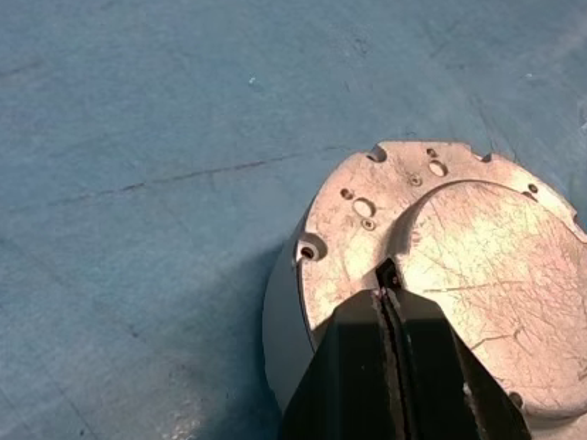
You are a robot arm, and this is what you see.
i need the depth for the spot at pixel column 63, row 168
No need to be exact. Answer in a sentence.
Answer: Judging by eye, the spot at pixel column 63, row 168 is 6 in from the camera.
Is the spot at pixel column 549, row 337 further back in the scene than the spot at pixel column 132, row 63?
Answer: nope
Taking depth into account, what's the distance between the spot at pixel column 143, row 223 and the spot at pixel column 528, row 193? No need to be exact. Answer in a sentence.
Answer: The direct distance between the spot at pixel column 143, row 223 and the spot at pixel column 528, row 193 works out to 4 in.
For my depth test, please say which of the spot at pixel column 455, row 215 and the spot at pixel column 143, row 223 is the farther object. Answer in a sentence.
Answer: Of the spot at pixel column 455, row 215 and the spot at pixel column 143, row 223, the one sitting further away is the spot at pixel column 143, row 223.
So how far away from us is the spot at pixel column 2, row 281 in this picture? No need to be exact. Answer in a sentence.
Answer: In this image, the depth of the spot at pixel column 2, row 281 is roughly 5 in.
depth from camera for the spot at pixel column 528, row 193
No need to be exact. Answer in a sentence.
Answer: The picture puts the spot at pixel column 528, row 193 at a depth of 5 in.
Distance, the spot at pixel column 549, row 337 to the spot at pixel column 132, row 63? No need to be exact. Answer in a sentence.
Answer: The straight-line distance between the spot at pixel column 549, row 337 and the spot at pixel column 132, row 63 is 6 in.
